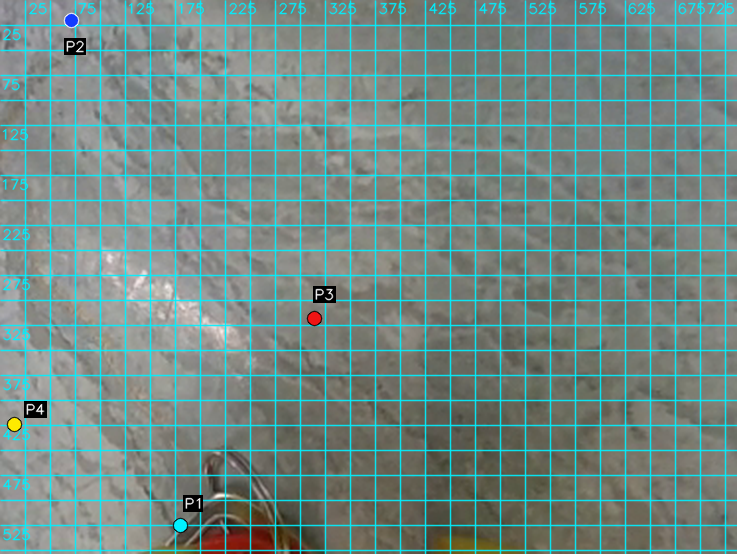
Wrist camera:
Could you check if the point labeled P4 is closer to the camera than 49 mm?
No.
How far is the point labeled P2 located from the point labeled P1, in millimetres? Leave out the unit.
69
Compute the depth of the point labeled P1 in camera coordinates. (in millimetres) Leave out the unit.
104
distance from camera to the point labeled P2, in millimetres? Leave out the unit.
96
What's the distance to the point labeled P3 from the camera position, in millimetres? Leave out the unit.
95
